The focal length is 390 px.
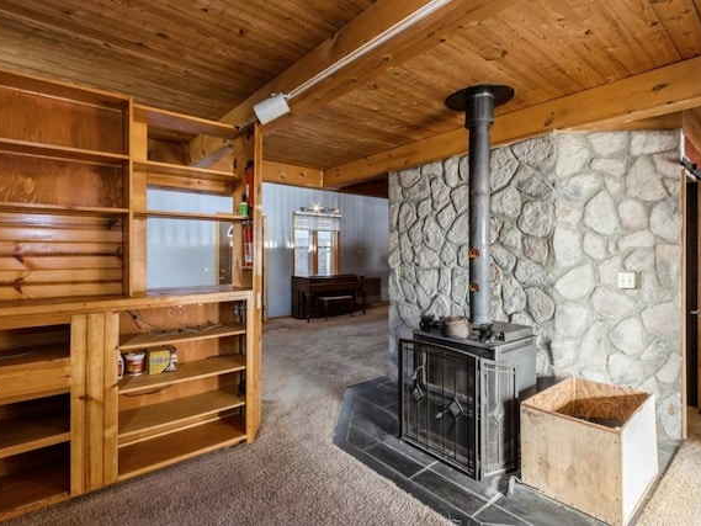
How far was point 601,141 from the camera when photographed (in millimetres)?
2689

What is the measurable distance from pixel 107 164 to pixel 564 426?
291cm

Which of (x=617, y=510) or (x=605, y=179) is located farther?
(x=605, y=179)

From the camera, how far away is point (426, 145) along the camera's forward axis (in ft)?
11.4

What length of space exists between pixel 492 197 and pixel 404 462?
203cm

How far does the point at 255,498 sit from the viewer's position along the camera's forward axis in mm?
1964

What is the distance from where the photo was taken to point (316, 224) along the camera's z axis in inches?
321

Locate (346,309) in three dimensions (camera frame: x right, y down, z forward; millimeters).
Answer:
(-87, 952, 7838)

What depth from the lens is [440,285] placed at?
11.4ft

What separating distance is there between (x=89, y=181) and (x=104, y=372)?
114 cm

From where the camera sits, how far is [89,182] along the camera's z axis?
2266 millimetres

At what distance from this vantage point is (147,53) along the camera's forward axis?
6.67 ft

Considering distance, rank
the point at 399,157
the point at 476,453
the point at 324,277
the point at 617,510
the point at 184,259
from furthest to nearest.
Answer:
the point at 324,277
the point at 184,259
the point at 399,157
the point at 476,453
the point at 617,510

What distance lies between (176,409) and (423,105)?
2615 mm

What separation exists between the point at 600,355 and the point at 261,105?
9.11ft

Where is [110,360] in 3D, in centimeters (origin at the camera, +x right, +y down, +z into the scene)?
(-126, 51, 197)

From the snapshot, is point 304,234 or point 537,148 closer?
point 537,148

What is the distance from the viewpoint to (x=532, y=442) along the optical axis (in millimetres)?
2048

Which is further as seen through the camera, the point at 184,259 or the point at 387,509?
the point at 184,259

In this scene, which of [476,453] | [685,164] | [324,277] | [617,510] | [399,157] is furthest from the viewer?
[324,277]

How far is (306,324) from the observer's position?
22.5 ft

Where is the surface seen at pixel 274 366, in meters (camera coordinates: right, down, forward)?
(-0.86, 1.16, 4.28)

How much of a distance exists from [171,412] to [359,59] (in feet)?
7.45
